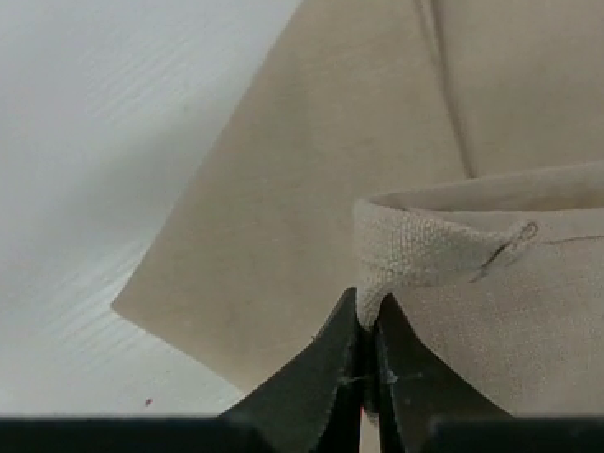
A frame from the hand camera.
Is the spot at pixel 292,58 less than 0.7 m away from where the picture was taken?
yes
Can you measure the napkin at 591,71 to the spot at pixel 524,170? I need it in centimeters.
5.2
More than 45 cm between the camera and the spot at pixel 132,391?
no
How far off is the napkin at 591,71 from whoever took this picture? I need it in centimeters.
26.5
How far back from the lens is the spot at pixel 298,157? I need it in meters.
0.291
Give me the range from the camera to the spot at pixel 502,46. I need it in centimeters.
27.5
